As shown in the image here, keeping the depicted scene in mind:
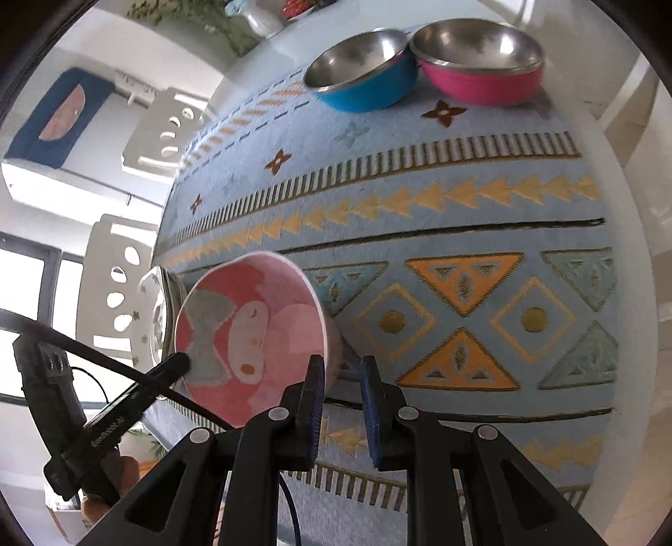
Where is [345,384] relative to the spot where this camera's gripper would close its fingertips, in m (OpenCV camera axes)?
(0.004, 0.029, 0.062)

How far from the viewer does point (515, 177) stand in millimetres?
145

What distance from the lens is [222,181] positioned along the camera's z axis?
34.5 centimetres

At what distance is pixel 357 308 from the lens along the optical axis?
196mm

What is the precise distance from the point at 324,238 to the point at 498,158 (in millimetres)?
165

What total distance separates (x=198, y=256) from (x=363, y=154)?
0.272 m

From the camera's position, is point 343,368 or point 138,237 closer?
point 343,368

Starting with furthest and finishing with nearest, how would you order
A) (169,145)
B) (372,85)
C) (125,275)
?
(169,145) → (125,275) → (372,85)

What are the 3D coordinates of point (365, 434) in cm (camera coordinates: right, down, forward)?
(2.0, 10.2, 17.5)

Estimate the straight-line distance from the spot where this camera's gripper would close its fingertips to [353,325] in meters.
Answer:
0.069

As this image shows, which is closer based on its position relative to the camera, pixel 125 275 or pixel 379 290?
pixel 379 290

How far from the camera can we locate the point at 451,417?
0.147m

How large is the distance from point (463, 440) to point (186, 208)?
516 mm

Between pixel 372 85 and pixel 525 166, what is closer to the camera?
pixel 525 166

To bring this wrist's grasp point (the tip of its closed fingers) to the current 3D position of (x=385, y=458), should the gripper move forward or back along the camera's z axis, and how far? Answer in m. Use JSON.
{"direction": "back", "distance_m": 0.064}

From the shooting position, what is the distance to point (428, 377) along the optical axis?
0.161m

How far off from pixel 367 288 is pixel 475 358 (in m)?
0.094

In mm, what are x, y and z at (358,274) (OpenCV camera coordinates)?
(15, -19, 201)

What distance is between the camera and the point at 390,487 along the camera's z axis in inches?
6.14

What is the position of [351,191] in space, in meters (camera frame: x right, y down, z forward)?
(0.011, -0.095, 0.217)

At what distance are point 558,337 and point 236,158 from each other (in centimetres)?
44.5

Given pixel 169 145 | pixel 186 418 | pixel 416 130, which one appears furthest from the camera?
pixel 169 145

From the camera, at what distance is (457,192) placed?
6.63 inches

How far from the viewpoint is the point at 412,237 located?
18.3 centimetres

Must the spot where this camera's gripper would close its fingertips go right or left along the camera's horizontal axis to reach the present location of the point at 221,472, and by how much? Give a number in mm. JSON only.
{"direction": "left", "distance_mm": 38}

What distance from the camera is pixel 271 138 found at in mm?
301

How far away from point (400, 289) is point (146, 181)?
755 mm
